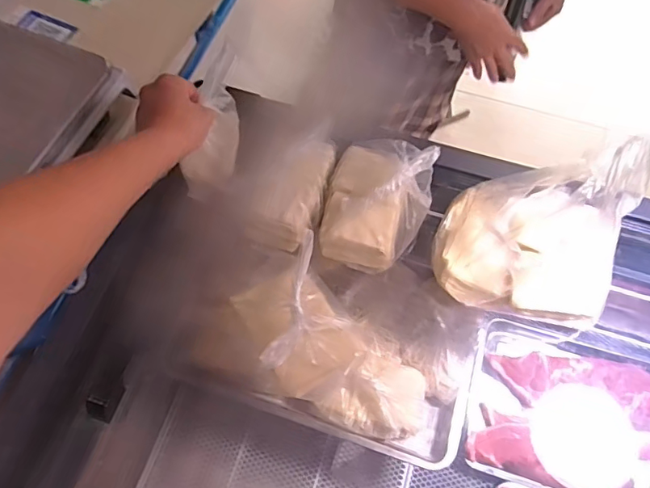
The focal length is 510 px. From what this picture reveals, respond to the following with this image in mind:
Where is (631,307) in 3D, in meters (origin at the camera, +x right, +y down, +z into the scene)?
(0.589, 0.124, 0.998)

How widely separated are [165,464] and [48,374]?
17.31 inches

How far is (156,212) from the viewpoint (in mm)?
699

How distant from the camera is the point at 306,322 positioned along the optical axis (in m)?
0.605

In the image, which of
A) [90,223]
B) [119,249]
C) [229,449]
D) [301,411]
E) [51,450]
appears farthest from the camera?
[229,449]

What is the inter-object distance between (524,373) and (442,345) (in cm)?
24.7

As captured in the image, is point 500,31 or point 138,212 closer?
point 138,212

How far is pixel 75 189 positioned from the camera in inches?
15.16

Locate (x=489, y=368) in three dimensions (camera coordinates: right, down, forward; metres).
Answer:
(0.315, 0.239, 0.983)

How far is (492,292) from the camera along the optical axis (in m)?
0.660

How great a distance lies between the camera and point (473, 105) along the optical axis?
78.99 inches

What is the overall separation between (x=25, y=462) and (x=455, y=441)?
598 millimetres

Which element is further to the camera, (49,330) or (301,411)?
(301,411)

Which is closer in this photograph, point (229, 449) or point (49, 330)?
point (49, 330)

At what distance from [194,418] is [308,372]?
1.654ft

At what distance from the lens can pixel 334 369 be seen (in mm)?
629

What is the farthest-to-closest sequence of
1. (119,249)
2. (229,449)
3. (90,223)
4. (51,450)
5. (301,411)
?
(229,449)
(301,411)
(119,249)
(51,450)
(90,223)

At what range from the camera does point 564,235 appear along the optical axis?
653 mm

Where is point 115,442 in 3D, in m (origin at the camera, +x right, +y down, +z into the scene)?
(-0.323, 0.305, 0.769)

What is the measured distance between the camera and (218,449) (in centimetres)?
94.8

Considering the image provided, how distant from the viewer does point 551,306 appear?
0.687m

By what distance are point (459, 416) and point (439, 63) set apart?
0.623m

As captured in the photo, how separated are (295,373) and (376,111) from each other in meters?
0.595
